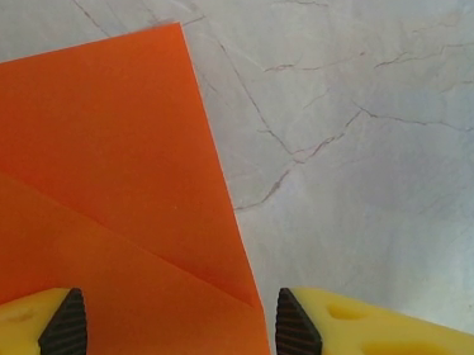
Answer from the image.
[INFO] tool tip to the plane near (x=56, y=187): 3.3 cm.
